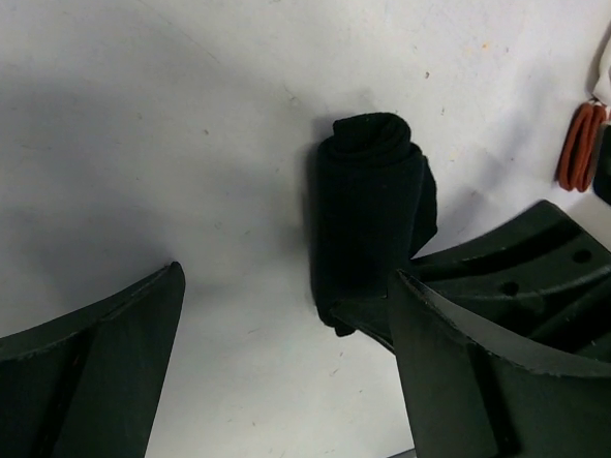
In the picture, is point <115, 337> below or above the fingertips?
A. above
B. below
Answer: B. below
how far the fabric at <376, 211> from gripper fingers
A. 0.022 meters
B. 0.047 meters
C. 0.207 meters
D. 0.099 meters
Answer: B. 0.047 meters
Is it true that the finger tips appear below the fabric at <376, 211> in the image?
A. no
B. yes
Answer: B. yes
